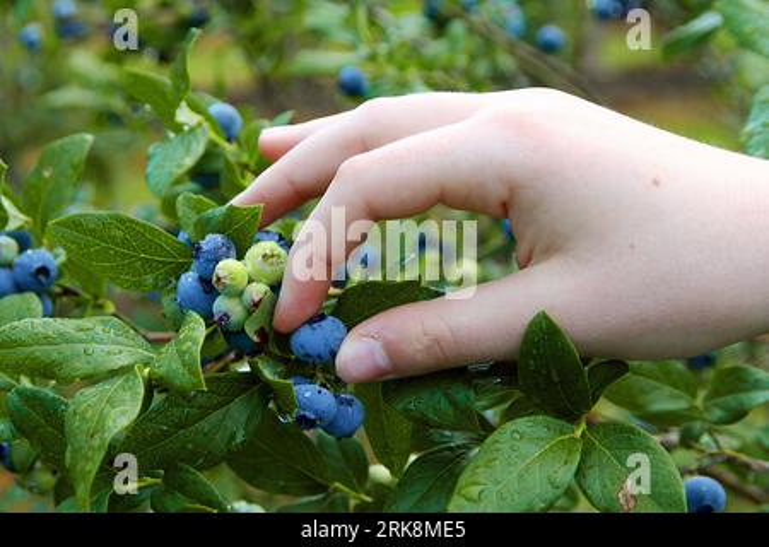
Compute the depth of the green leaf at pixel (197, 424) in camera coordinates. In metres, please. 0.408 metres
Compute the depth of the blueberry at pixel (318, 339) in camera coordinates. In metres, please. 0.408 metres
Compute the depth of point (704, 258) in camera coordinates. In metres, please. 0.393 metres
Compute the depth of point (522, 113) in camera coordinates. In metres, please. 0.395 metres
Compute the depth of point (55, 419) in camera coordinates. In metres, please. 0.419 metres
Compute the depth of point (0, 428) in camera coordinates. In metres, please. 0.432 metres
